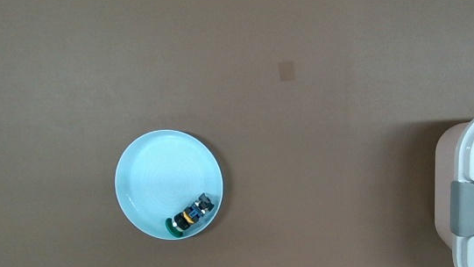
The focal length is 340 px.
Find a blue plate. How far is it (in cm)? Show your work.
Position in the image: (166, 167)
Endpoints: (169, 130), (169, 239)
Size in the image = 239 − 130 = 109 px
True size ≈ 18.3 cm
Depth = focal length × true size ÷ size in the image = 340 × 18.3 ÷ 109 = 57.1 cm
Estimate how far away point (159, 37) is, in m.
0.551
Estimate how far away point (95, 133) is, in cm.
58.1
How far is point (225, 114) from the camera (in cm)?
55.7
